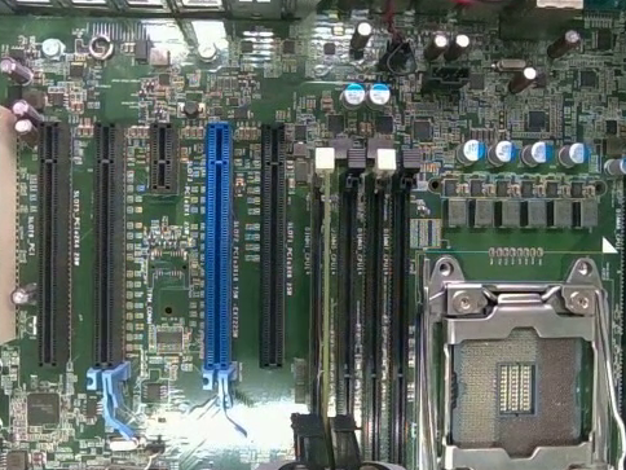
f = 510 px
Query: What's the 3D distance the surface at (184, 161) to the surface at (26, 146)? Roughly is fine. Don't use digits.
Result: Six centimetres
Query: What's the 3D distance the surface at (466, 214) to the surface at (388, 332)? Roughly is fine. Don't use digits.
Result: Six centimetres
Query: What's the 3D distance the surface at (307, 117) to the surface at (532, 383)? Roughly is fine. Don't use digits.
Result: Fourteen centimetres
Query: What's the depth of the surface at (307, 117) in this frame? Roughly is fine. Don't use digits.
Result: Twenty centimetres
